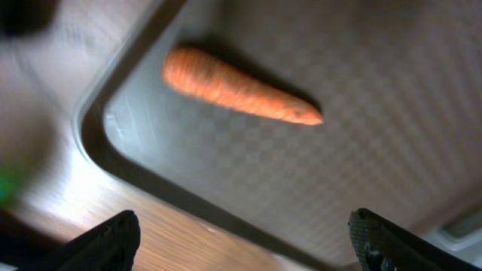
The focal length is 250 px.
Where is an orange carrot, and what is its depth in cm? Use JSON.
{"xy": [208, 80], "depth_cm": 15.4}
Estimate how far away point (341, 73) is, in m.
0.198
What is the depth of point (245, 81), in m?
0.167
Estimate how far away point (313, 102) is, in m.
0.207
